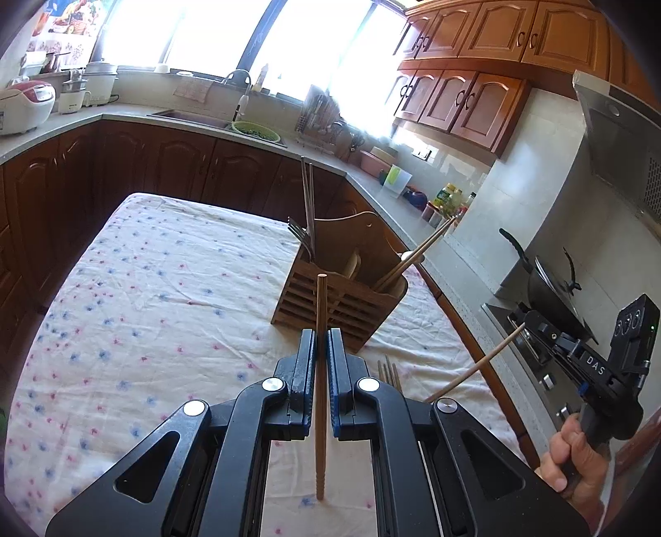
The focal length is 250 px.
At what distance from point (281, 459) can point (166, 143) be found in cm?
134.6

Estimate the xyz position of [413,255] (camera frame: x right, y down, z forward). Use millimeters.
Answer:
(128, -21, 325)

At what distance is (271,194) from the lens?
4.330 feet

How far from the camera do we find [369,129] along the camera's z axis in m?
1.73

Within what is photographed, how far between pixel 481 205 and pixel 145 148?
1590 mm

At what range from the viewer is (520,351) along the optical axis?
48.8 cm

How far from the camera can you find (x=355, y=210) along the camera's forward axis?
3.833 feet

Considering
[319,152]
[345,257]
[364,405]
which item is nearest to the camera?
[364,405]

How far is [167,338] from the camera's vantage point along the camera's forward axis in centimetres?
25.8

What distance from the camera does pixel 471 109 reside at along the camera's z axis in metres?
0.86

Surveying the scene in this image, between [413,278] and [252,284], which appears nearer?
[252,284]

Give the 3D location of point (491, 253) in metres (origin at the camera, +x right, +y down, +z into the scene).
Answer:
(0.658, -0.070, 0.803)

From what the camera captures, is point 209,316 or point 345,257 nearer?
point 209,316

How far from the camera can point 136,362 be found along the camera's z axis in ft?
0.70

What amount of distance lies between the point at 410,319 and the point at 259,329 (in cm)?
32.6

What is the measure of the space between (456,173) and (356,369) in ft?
5.07

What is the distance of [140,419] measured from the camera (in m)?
0.17
